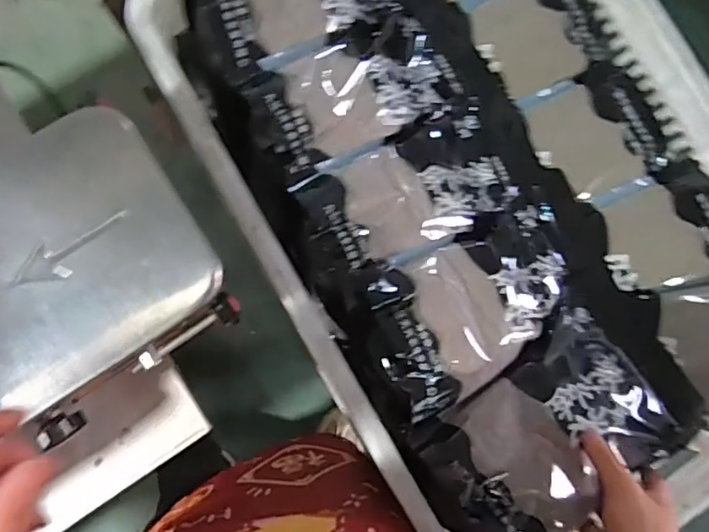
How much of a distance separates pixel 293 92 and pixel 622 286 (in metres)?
0.35

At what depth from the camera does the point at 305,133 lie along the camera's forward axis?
0.47m

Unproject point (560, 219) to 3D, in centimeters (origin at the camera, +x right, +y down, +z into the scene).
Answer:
(19.4, -4.5, 56.0)

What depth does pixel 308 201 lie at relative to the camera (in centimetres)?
46.3

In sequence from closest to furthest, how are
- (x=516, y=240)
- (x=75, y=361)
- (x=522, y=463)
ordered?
(x=75, y=361), (x=522, y=463), (x=516, y=240)

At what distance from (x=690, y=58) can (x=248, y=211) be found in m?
0.41

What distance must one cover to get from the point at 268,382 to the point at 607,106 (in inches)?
32.26

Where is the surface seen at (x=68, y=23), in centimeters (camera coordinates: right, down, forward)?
(-61.8, -52.4, 120.4)

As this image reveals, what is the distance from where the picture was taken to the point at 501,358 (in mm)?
485

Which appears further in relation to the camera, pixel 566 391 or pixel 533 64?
pixel 533 64

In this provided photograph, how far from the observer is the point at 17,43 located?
1110 millimetres

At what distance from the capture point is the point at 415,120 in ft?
1.71

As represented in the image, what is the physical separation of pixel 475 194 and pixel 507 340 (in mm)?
134

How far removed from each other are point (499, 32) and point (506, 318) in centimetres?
27.1

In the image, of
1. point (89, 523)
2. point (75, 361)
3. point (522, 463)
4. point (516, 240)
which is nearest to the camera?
point (75, 361)

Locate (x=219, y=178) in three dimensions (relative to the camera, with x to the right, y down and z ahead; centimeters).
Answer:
(-11.0, -7.1, 46.1)

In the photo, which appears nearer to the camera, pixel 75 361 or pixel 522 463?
pixel 75 361

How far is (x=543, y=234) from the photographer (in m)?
0.55

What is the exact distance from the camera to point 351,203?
47.5 cm

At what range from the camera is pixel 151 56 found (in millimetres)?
462

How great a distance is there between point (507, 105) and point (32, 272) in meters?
0.44

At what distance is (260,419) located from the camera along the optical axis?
1042mm

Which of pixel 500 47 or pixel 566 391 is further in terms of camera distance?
pixel 500 47
